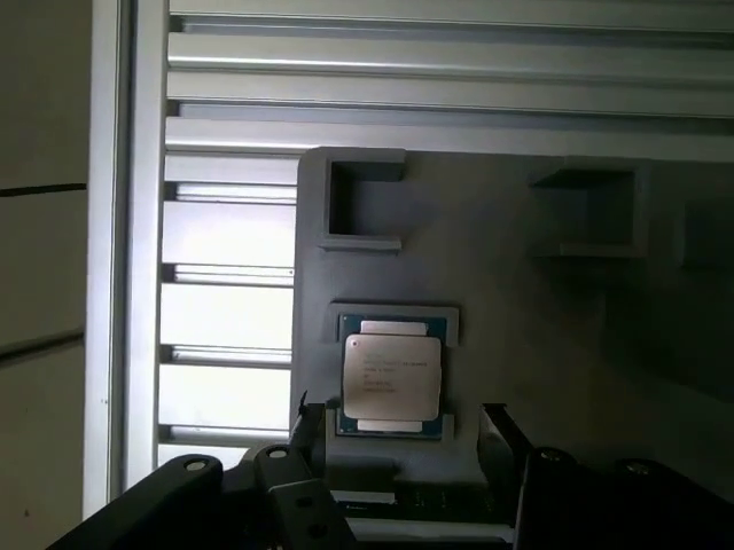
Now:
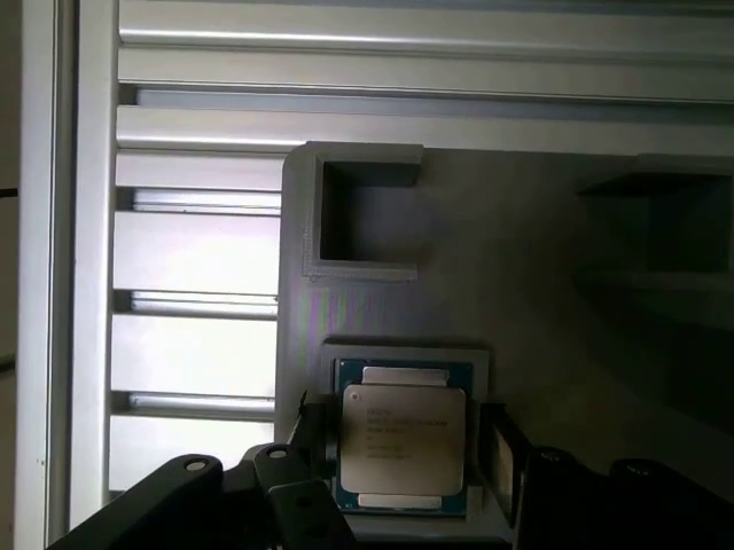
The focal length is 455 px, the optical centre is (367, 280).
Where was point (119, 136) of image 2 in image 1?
[167, 141]
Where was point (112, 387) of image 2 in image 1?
[161, 341]
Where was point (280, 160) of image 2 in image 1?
[296, 160]
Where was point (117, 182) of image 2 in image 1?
[165, 178]
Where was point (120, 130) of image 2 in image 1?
[168, 136]
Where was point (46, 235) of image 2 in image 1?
[108, 220]
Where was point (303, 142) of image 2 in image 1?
[314, 146]
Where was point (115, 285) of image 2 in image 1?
[163, 260]
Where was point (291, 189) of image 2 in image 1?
[305, 183]
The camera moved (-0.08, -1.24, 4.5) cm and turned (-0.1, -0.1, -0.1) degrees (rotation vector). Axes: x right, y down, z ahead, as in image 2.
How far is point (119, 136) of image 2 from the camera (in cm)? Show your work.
Same point in image 1: (167, 141)
Lens distortion: small
Corrected for the turn = (167, 141) rotated by (0.1, 0.1, 0.1) degrees = (168, 140)
Shift in x = 168 − 119 = 49 px
Pixels from centre = 168 − 367 = -199 px
Depth = (focal length × move right − pixels from centre × move ahead) / shift = (455 × (-0.08) − (-199) × 4.5) / 49 = (-36.4 − (-895.5)) / 49 = 859.1 / 49 = 17.5 cm
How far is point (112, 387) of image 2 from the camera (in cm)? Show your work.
Same point in image 1: (161, 341)
Lens distortion: small
Corrected for the turn = (161, 341) rotated by (0.1, 0.1, 0.1) degrees = (162, 340)
Shift in x = 162 − 112 = 50 px
Pixels from centre = 162 − 367 = -205 px
Depth = (focal length × move right − pixels from centre × move ahead) / shift = (455 × (-0.08) − (-205) × 4.5) / 50 = (-36.4 − (-922.5)) / 50 = 886.1 / 50 = 17.7 cm
